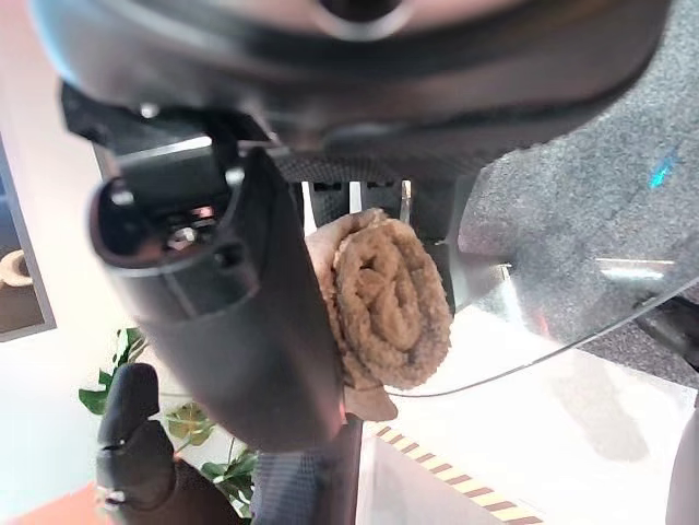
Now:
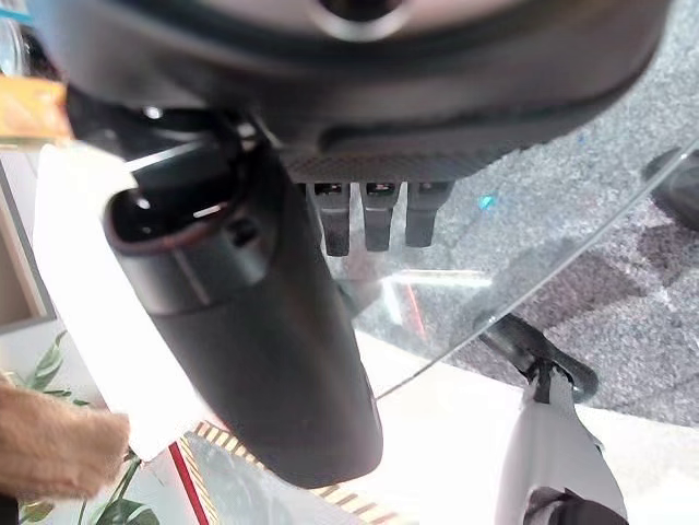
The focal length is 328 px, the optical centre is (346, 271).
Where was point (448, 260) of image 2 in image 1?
[603, 235]
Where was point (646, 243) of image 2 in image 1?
out of view
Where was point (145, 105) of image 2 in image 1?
on the gripper
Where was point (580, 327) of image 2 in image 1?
out of view
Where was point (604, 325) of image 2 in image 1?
out of view
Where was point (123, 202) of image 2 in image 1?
on the gripper
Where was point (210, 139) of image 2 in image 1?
on the gripper
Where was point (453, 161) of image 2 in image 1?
on the gripper
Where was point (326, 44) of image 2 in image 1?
on the gripper
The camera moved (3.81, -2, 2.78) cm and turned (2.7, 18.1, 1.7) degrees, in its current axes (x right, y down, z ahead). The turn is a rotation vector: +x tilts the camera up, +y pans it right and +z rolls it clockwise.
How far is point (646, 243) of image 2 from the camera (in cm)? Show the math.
Match in image 1: out of view, so can't triangulate
Depth by eye ≈ 48.1 cm
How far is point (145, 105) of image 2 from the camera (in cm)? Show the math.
Match in image 1: it moves with the camera, so can't triangulate
Depth by eye ≈ 5.2 cm
